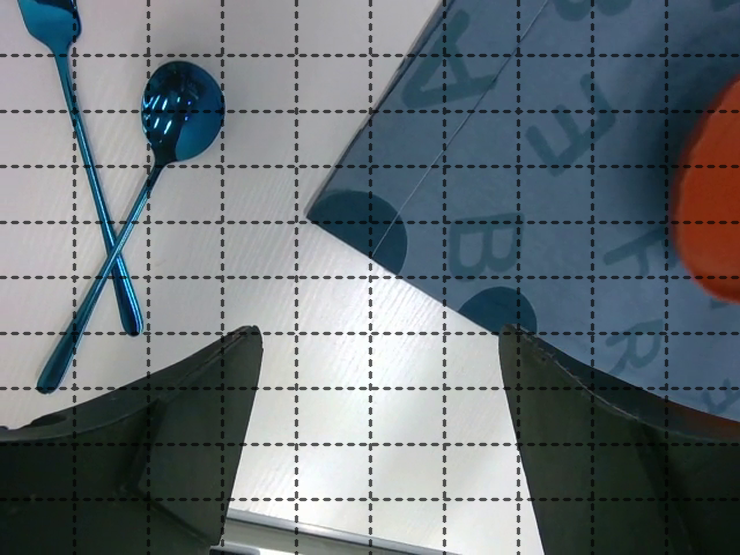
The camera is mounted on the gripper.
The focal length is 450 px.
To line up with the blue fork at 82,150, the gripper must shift left.
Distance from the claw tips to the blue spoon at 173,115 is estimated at 16.5cm.
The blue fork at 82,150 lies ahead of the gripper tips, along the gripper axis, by 12.1cm.
